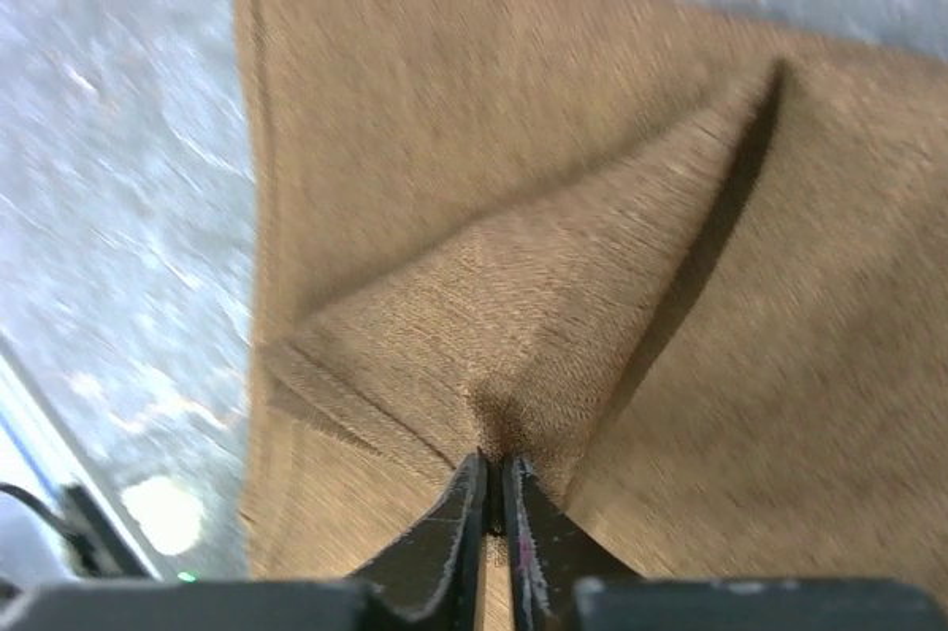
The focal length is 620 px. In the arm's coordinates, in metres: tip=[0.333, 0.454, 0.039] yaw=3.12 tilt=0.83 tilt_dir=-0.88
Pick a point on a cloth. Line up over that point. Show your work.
Cloth: at (761, 317)
Spot straight below the gripper: (496, 468)
Gap right in the picture ≈ 0.054 m
Gap up in the picture ≈ 0.040 m
Picture right, in the arm's axes = (cos(yaw), sin(yaw)) = (cos(3.12), sin(3.12)) = (-1.000, 0.022)
Picture up, in the arm's axes = (-sin(yaw), cos(yaw)) = (-0.022, -1.000)
Move = gap right × picture right + gap up × picture up = 0.054 × (-1.000, 0.022) + 0.040 × (-0.022, -1.000) = (-0.055, -0.039) m
New position = tip + move = (0.333, 0.454) + (-0.055, -0.039) = (0.278, 0.415) m
Length of the move = √((-0.055)² + (-0.039)²) = 0.067 m
Lined up before moving (within 0.02 m)? 0.067 ≥ 0.02, so no
